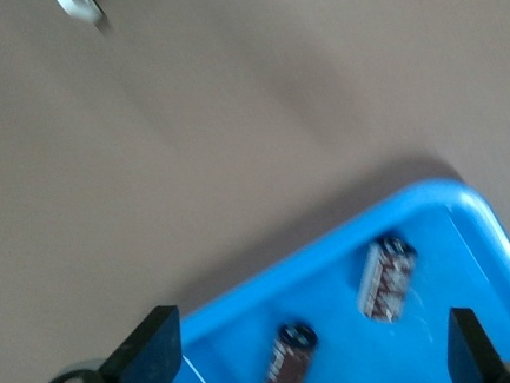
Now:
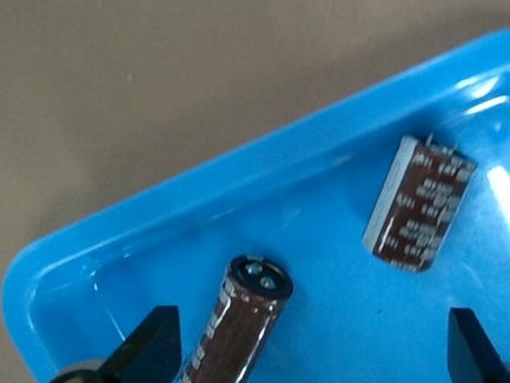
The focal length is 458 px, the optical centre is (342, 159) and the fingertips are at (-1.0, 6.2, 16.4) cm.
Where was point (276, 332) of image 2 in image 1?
[312, 370]
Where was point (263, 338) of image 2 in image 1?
[305, 376]
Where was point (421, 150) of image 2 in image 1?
[381, 251]
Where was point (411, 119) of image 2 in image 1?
[375, 234]
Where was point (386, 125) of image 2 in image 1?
[361, 239]
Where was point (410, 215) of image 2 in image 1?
[381, 290]
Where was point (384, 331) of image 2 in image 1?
[377, 364]
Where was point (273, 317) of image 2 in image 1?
[309, 361]
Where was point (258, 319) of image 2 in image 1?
[301, 364]
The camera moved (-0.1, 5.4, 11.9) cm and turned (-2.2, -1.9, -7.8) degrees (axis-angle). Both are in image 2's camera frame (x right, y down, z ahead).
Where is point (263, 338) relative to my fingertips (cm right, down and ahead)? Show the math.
Same point in image 1: (305, 376)
Lens distortion: small
Corrected for the turn = (305, 376) rotated by (2.2, 1.9, 7.8) degrees = (293, 348)
Shift in x = 293 - 263 = 30 px
Pixels from centre = 293 - 342 = -49 px
Depth = (focal length * move right - pixels from centre * move ahead) / shift = (458 * (-0.1) - (-49) * 11.9) / 30 = (-45.8 - (-583.1)) / 30 = 537.3 / 30 = 17.9 cm
Right of the camera = (x - centre x) * depth / focal length = (263 - 342) * 17.9 / 458 = -3.1 cm
Down from the camera = (y - centre y) * depth / focal length = (338 - 159) * 17.9 / 458 = 7.0 cm
Offset = (right, down, depth) - fingertips = (-3.1, 7.0, 17.9) - (-1.0, 6.2, 16.4) = (-2.1, 0.8, 1.5) cm
Would the fingertips close on that exact spot? maybe
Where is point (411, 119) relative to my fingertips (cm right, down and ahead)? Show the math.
Same point in image 1: (375, 234)
Lens distortion: small
Corrected for the turn = (375, 234) rotated by (2.2, 1.9, 7.8) degrees = (381, 221)
Shift in y = 221 - 119 = 102 px
Pixels from centre = 221 - 159 = 62 px
Depth = (focal length * move down - pixels from centre * move ahead) / shift = (458 * 5.4 - 62 * 11.9) / 102 = (2473.2 - 737.8) / 102 = 1735.4 / 102 = 17.0 cm
Right of the camera = (x - centre x) * depth / focal length = (411 - 342) * 17.0 / 458 = 2.6 cm
Down from the camera = (y - centre y) * depth / focal length = (119 - 159) * 17.0 / 458 = -1.5 cm
Offset = (right, down, depth) - fingertips = (2.6, -1.5, 17.0) - (-1.0, 6.2, 16.4) = (3.6, -7.7, 0.6) cm
Would the fingertips close on that exact spot? no
